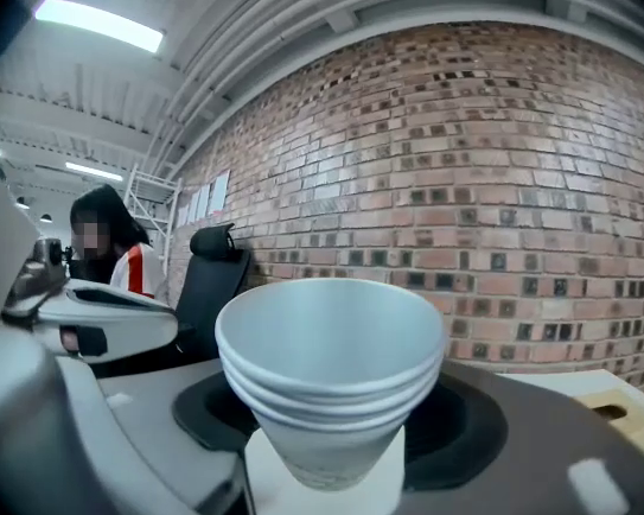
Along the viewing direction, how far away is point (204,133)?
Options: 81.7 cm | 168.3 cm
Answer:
168.3 cm
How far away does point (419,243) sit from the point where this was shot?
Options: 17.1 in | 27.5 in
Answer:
17.1 in
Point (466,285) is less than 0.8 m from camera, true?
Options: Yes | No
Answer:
Yes
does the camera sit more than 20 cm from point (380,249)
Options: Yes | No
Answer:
Yes
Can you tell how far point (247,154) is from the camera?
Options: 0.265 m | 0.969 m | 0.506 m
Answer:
0.969 m
